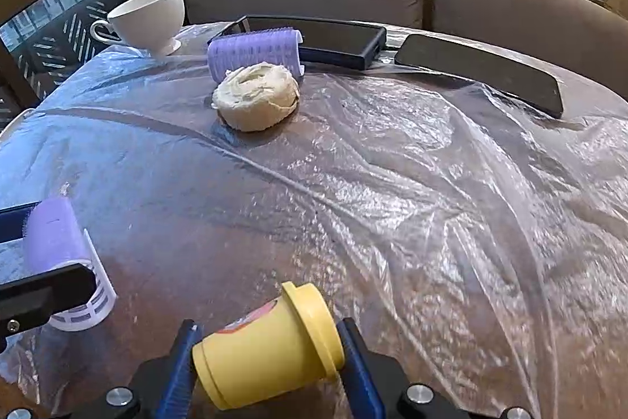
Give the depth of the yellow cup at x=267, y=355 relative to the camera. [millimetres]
~101 millimetres
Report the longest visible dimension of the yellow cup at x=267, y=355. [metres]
~0.044 metres
